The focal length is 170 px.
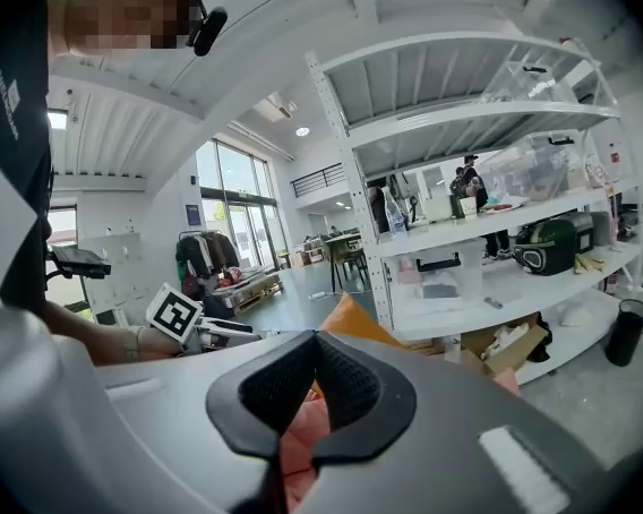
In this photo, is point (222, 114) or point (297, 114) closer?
point (222, 114)

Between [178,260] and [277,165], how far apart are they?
190.84 inches

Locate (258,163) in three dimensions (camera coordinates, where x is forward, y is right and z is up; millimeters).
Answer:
(5394, -2243, 3328)

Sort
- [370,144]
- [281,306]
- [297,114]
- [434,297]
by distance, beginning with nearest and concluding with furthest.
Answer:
[370,144] → [434,297] → [281,306] → [297,114]

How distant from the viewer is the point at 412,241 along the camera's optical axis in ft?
1.84

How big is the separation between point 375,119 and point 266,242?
4.92 metres

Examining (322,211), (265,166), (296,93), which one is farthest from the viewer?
(322,211)

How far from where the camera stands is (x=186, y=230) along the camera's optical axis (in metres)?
2.79

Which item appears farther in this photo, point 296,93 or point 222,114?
point 296,93

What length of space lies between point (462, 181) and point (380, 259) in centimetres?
66.3

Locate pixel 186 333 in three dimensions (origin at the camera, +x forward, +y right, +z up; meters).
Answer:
(0.208, -0.203, -0.119)

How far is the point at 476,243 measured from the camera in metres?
0.53

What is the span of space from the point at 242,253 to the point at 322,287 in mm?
2797

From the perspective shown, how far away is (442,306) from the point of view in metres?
0.66

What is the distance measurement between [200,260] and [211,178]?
2.38 m

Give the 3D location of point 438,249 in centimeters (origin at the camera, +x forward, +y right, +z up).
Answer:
(59.0, 45.3, 2.4)

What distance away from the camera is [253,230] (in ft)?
16.16

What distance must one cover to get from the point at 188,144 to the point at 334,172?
5060 millimetres

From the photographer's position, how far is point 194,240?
2.65m

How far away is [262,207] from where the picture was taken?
5.33 meters

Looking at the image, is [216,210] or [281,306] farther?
[216,210]

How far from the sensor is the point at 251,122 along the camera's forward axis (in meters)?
4.06

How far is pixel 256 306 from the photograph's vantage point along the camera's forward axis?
2627 millimetres
